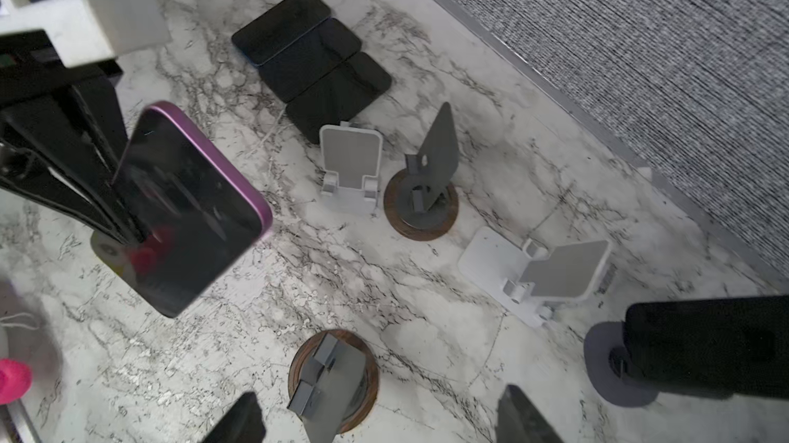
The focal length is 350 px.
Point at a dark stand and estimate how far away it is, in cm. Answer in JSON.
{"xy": [744, 346], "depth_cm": 27.1}
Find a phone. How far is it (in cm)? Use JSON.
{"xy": [190, 207], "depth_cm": 16.8}
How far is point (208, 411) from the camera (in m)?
0.356
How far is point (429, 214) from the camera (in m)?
0.429
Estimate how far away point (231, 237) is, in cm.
16.7
